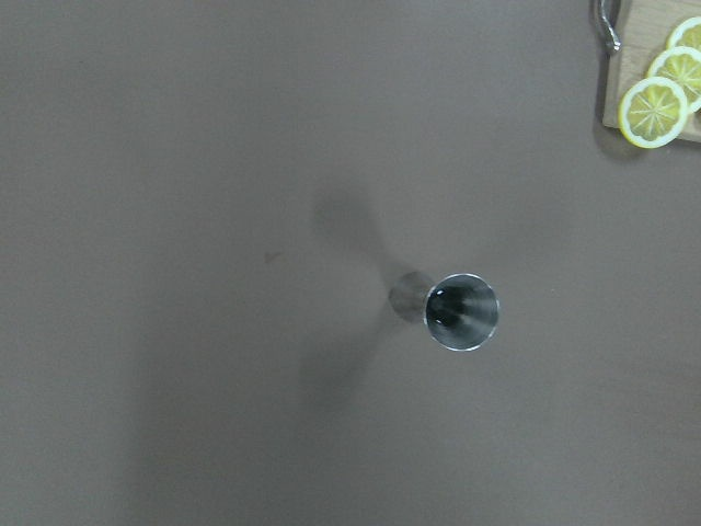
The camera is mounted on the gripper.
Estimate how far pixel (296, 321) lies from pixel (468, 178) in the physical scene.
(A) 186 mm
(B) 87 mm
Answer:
(A) 186 mm
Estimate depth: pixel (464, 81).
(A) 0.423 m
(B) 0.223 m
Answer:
(A) 0.423 m
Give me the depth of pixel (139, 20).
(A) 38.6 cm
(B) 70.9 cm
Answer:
(A) 38.6 cm
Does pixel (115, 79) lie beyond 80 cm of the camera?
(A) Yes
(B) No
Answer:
(B) No
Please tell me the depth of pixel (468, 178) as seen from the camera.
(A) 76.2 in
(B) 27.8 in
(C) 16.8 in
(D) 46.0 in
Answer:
(C) 16.8 in
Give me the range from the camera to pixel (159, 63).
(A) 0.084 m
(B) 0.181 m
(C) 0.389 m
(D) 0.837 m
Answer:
(C) 0.389 m
